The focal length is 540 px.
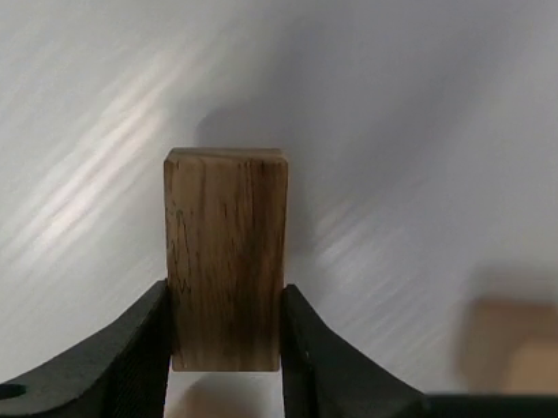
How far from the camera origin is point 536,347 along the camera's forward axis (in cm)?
14.7

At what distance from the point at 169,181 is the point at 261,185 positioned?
2.2cm

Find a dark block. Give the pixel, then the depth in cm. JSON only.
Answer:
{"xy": [228, 232], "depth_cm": 12.9}

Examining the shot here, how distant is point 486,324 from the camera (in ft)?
0.53

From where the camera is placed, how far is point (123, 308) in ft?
0.55

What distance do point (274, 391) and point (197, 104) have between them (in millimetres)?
98

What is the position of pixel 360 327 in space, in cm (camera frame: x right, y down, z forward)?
(2.6, 3.8, 17.3)

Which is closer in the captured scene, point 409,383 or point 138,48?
point 138,48

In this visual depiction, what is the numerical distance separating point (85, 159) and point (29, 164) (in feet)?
0.06

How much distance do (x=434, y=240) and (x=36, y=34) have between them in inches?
5.05

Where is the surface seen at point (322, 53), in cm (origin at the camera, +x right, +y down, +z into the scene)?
(1.2, -4.2, 14.7)

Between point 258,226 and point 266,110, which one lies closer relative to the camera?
point 258,226

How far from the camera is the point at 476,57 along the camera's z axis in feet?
0.49

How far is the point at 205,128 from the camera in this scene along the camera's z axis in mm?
151

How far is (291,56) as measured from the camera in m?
0.15

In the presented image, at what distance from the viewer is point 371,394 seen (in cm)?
7.5

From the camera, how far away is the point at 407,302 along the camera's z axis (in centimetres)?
17.1

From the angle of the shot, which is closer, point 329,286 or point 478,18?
point 478,18
